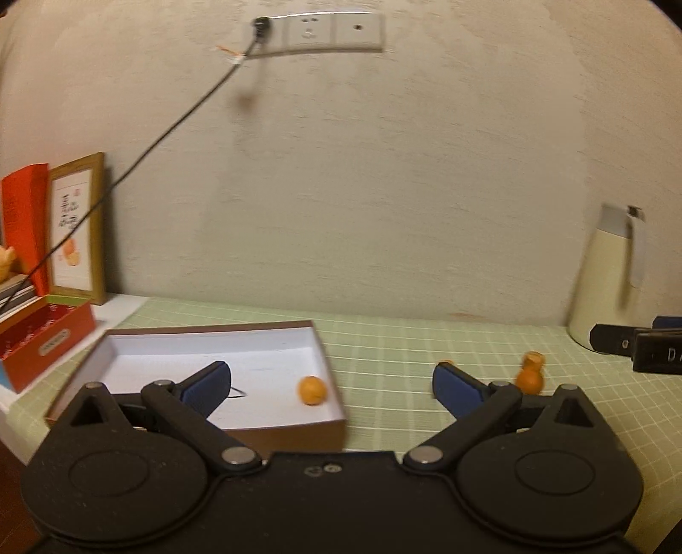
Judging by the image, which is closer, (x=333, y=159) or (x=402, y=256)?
(x=333, y=159)

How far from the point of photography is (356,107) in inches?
19.06

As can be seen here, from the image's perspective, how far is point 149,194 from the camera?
580mm

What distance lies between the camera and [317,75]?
1.540 ft

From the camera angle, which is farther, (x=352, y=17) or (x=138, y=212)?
(x=138, y=212)

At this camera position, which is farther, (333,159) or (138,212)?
(138,212)

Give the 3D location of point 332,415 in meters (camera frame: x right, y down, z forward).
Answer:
(-0.003, 0.139, 0.332)

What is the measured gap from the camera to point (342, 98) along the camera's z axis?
1.577 ft

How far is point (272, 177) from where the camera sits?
544mm

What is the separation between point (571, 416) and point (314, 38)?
62.0cm

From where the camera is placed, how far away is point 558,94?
1.341 feet

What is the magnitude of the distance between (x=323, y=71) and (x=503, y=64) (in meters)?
0.336

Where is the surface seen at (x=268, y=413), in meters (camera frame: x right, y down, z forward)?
(-0.075, 0.142, 0.336)

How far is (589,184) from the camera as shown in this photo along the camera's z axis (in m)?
0.457

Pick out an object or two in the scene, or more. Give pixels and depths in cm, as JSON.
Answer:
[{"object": "brown box", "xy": [212, 341], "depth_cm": 43.9}]

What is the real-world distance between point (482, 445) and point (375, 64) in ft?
1.907

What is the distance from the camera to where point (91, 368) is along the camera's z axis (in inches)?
13.20

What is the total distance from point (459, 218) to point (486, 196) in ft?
0.222
